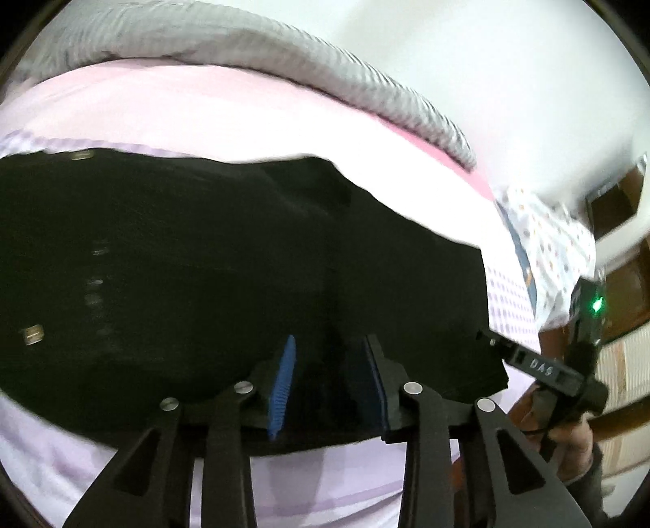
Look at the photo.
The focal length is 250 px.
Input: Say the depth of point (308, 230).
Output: 187 mm
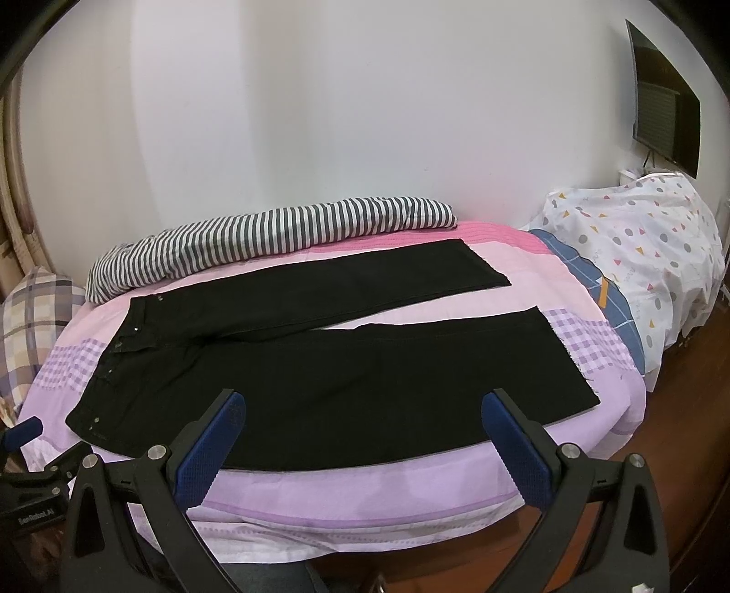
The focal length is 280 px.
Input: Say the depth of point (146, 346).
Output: 363 mm
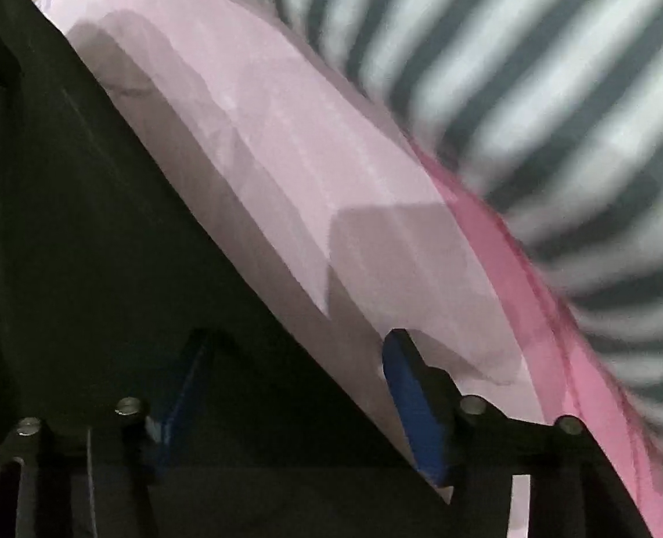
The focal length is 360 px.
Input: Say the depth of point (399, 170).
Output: 117 mm
